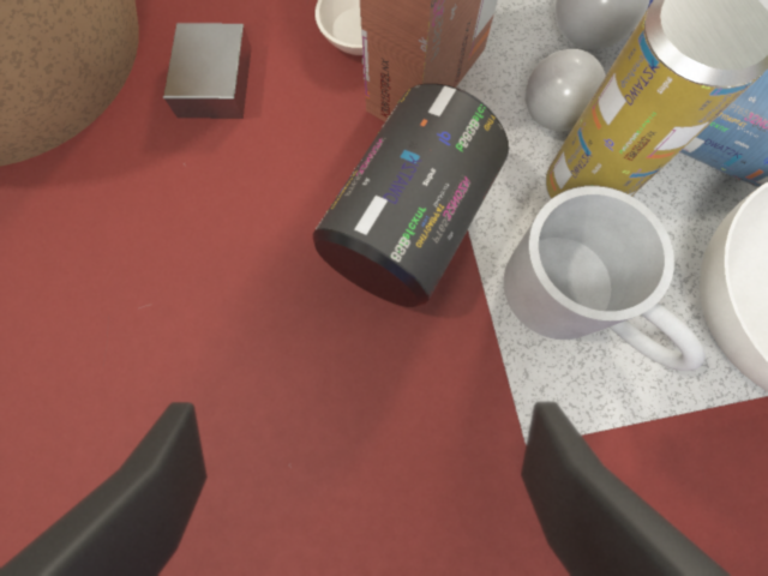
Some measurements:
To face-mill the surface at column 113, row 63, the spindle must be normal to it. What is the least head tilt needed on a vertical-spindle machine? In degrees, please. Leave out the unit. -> 74
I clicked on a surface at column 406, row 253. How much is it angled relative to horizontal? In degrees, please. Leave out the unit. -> 29
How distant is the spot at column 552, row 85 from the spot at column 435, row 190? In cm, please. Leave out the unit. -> 12
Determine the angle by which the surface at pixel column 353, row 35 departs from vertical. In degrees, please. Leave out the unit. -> 90
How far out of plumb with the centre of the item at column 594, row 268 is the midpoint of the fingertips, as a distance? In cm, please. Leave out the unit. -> 14
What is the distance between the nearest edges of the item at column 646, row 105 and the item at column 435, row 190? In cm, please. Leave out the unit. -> 3
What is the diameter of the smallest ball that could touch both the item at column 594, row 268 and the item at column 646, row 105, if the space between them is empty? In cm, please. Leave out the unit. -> 1
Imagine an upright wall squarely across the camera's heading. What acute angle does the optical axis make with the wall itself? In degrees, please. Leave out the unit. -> 17
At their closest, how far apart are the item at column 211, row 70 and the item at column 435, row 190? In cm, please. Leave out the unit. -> 11
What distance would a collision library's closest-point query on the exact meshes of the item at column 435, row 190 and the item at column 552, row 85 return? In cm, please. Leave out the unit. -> 5
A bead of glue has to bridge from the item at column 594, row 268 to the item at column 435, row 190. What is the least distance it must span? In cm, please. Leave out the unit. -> 3
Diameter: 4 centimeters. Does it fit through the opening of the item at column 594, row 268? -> Yes.
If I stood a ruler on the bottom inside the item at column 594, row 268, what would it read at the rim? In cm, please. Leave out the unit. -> 6
